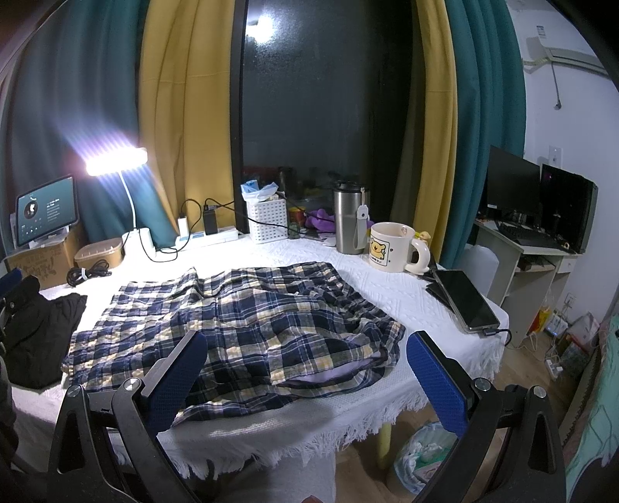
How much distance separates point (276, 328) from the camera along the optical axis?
0.831ft

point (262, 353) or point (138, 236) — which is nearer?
point (262, 353)

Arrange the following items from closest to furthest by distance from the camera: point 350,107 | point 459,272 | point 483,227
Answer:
1. point 459,272
2. point 350,107
3. point 483,227

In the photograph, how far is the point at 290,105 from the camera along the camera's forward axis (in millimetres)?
611

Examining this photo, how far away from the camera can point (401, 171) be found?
754 millimetres

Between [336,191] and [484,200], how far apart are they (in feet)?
2.87

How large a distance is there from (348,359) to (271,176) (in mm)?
619

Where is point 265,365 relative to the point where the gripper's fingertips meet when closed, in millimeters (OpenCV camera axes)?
(-44, 68, 102)

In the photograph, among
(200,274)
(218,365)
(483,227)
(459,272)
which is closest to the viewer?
(218,365)

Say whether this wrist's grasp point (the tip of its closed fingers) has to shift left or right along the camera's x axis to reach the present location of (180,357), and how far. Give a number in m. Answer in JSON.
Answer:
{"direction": "left", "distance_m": 0.052}

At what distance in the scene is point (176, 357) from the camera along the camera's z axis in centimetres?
8.0

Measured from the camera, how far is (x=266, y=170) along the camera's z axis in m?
0.68

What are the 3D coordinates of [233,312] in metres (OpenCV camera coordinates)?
(-0.090, 0.058, 0.279)

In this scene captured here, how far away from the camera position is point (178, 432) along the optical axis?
0.18 metres

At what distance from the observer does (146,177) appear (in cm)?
47.6

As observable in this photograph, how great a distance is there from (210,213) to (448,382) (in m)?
0.68

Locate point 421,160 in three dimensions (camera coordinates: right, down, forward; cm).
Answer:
(38.9, -35.6, 69.1)

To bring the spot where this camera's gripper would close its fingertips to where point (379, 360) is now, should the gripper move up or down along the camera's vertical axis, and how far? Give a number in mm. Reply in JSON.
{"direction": "down", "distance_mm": 65}

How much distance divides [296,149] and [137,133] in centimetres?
47.4

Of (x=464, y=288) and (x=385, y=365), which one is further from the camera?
(x=464, y=288)

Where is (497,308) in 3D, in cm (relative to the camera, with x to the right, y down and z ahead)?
(35.7, 8.1, 33.6)

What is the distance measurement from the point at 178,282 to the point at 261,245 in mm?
253

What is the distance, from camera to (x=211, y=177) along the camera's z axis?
1.976ft

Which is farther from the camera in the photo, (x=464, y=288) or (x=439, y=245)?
(x=439, y=245)

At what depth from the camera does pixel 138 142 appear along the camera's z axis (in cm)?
41.2

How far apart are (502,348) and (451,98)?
2.304 feet

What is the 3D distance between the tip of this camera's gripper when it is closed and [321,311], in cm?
14.6
